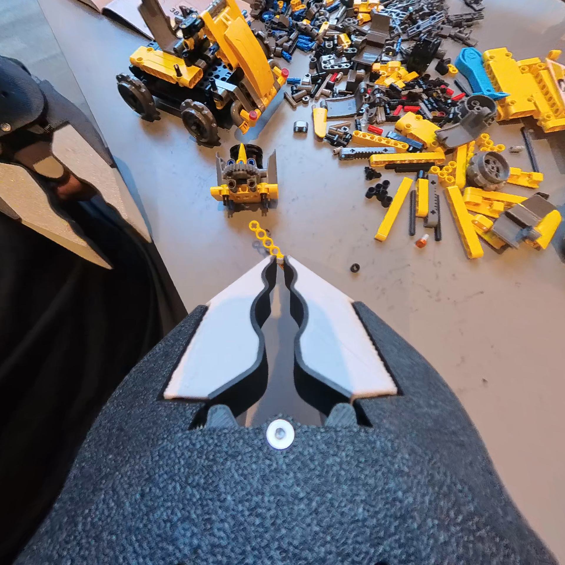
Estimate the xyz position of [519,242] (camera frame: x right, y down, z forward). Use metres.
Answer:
(0.197, -0.034, 0.197)

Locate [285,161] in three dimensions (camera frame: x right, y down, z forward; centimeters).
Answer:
(0.3, -12.5, 24.3)

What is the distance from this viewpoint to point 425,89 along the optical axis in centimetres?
25.5

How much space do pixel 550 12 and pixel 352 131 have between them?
321 mm

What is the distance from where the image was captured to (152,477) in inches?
1.77

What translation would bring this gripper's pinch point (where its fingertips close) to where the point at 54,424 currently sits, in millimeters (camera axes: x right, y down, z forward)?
(-177, 125, 32)

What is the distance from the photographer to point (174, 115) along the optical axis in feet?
0.87

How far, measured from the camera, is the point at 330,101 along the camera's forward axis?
0.26 meters

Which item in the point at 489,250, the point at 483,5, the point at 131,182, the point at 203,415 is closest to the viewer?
the point at 203,415

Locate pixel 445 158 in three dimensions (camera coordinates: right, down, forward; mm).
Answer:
(162, -124, 237)

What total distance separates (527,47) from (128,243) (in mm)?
512

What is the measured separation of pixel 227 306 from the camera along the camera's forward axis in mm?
95

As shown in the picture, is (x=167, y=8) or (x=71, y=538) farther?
(x=167, y=8)

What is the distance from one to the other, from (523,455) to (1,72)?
451 mm

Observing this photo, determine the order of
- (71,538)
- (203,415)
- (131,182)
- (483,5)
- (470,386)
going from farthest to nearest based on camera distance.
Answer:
(483,5), (131,182), (470,386), (203,415), (71,538)

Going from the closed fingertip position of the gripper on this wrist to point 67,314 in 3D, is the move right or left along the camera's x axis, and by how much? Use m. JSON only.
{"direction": "left", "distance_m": 0.174}

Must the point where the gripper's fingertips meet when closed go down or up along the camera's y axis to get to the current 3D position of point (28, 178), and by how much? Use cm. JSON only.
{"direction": "up", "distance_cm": 6.3}

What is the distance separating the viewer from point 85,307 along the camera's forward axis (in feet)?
0.67

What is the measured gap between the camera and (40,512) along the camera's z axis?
0.636 feet

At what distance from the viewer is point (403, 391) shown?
0.07m

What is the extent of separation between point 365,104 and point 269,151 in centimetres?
12.1

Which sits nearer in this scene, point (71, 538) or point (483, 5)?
point (71, 538)

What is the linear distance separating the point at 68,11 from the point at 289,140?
38.7 cm

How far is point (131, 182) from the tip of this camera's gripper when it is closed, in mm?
198

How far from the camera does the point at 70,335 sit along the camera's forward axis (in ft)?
0.63

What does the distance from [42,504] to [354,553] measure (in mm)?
292

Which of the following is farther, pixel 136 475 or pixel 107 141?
pixel 107 141
